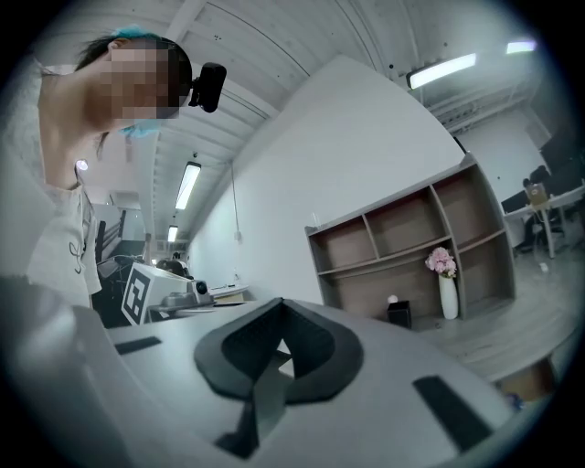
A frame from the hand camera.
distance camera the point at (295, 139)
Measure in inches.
42.0 in
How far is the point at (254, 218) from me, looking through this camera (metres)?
1.396 m
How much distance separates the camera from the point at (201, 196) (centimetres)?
258.0 cm
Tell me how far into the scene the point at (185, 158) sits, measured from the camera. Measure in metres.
1.631 m
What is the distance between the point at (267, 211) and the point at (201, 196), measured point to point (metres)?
2.155 m
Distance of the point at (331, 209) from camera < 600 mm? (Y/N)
N
